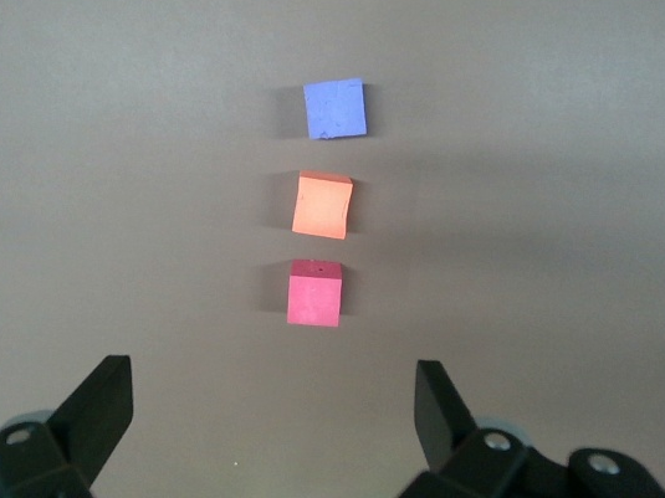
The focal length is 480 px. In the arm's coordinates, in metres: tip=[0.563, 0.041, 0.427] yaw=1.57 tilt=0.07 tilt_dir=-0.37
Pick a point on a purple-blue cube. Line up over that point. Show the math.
Purple-blue cube: pixel (334, 108)
Where the gripper would land: (304, 209)
Error right in the image ≈ 0.036 m
Error up in the image ≈ 0.109 m
Image right, in the arm's axes = (cos(yaw), sin(yaw)) = (cos(1.57), sin(1.57)) = (0.001, 1.000)
Image up, in the arm's axes = (-sin(yaw), cos(yaw)) = (-1.000, 0.001)
Move = error right × image right + error up × image up = 0.036 × (0.001, 1.000) + 0.109 × (-1.000, 0.001) = (-0.109, 0.036) m
Target = tip + move = (0.563, 0.041) + (-0.109, 0.036) = (0.454, 0.077) m
Length of the move = √((-0.109)² + 0.036²) = 0.115 m
Lined up before moving (within 0.02 m)? 0.115 ≥ 0.02, so no
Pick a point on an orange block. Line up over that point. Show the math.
Orange block: pixel (323, 205)
Where the gripper would land: (304, 209)
Error right in the image ≈ 0.022 m
Error up in the image ≈ 0.004 m
Image right, in the arm's axes = (cos(yaw), sin(yaw)) = (cos(1.57), sin(1.57)) = (0.001, 1.000)
Image up, in the arm's axes = (-sin(yaw), cos(yaw)) = (-1.000, 0.001)
Move = error right × image right + error up × image up = 0.022 × (0.001, 1.000) + 0.004 × (-1.000, 0.001) = (-0.004, 0.022) m
Target = tip + move = (0.563, 0.041) + (-0.004, 0.022) = (0.559, 0.063) m
Length of the move = √((-0.004)² + 0.022²) = 0.022 m
Lined up before moving (within 0.02 m)? 0.022 ≥ 0.02, so no
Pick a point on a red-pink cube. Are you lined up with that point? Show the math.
Red-pink cube: pixel (315, 293)
Where the gripper would land: (304, 209)
Error right in the image ≈ 0.011 m
Error up in the image ≈ -0.099 m
Image right, in the arm's axes = (cos(yaw), sin(yaw)) = (cos(1.57), sin(1.57)) = (0.001, 1.000)
Image up, in the arm's axes = (-sin(yaw), cos(yaw)) = (-1.000, 0.001)
Move = error right × image right + error up × image up = 0.011 × (0.001, 1.000) + (-0.099) × (-1.000, 0.001) = (0.099, 0.011) m
Target = tip + move = (0.563, 0.041) + (0.099, 0.011) = (0.662, 0.052) m
Length of the move = √(0.099² + 0.011²) = 0.100 m
Lined up (within 0.02 m)? 0.100 ≥ 0.02, so no
